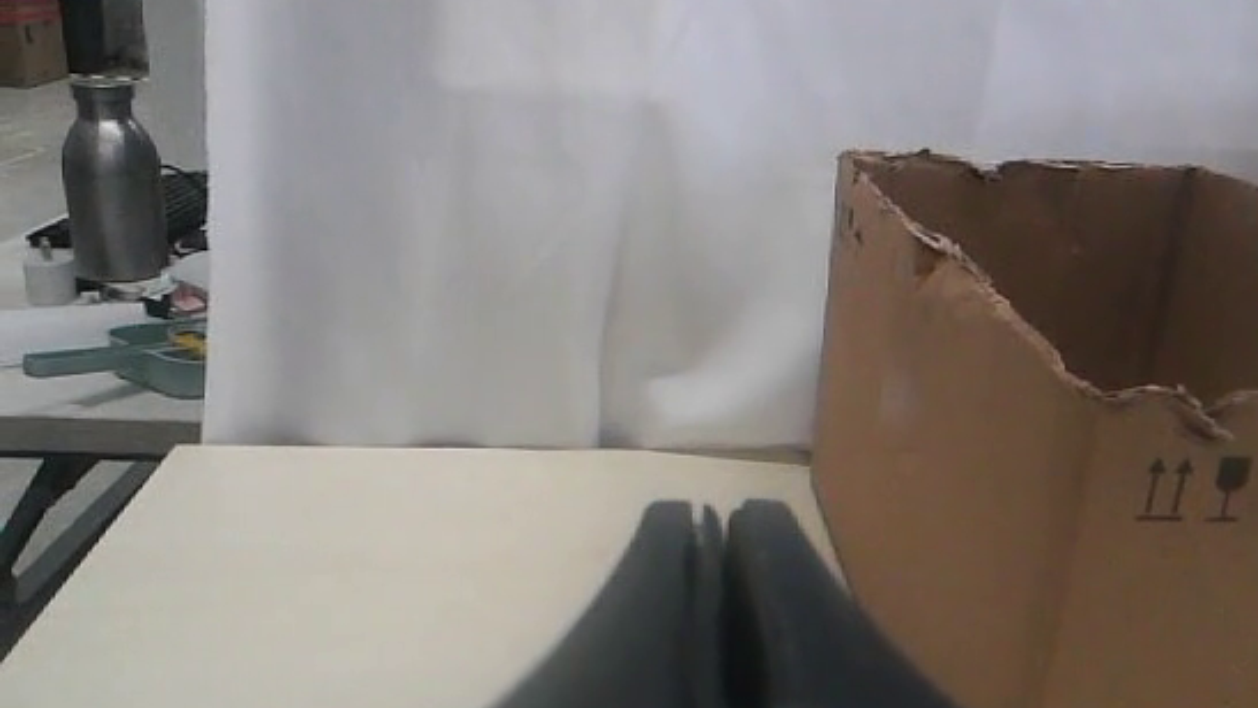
Give an estimate of the overall length of the metal bottle at (109, 155). -> Roughly 6.7 in
